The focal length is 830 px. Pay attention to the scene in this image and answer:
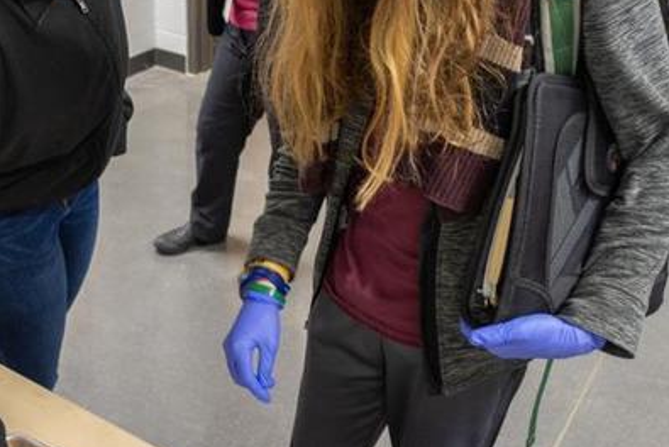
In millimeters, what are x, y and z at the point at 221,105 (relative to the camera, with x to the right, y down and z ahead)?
(-322, -333, 2330)

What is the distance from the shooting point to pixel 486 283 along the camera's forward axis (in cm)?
96

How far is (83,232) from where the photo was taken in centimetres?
128

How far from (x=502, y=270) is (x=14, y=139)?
0.59 meters

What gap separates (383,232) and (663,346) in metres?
1.56

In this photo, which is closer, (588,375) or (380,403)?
(380,403)

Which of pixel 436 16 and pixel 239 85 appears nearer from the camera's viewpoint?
pixel 436 16

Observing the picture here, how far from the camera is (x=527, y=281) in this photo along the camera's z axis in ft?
3.09

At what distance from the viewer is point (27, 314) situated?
1.18 meters

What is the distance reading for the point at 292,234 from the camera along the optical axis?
115cm

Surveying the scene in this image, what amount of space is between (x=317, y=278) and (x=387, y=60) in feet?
1.29

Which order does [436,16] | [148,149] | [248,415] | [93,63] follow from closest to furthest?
1. [436,16]
2. [93,63]
3. [248,415]
4. [148,149]

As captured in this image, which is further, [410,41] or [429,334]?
[429,334]

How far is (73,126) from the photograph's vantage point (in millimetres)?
1048

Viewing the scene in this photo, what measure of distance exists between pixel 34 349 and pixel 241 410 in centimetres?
83

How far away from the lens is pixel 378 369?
1144mm

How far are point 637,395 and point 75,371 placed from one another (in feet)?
4.57

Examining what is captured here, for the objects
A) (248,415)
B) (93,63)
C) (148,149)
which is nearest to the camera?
(93,63)

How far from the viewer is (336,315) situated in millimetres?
1139

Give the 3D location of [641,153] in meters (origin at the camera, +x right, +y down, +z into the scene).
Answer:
(0.32, -0.08, 0.93)

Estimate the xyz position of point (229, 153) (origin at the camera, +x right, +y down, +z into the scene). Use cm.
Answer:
(-31, -21, 243)

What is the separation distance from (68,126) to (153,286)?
140 cm

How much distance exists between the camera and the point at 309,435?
4.07 ft
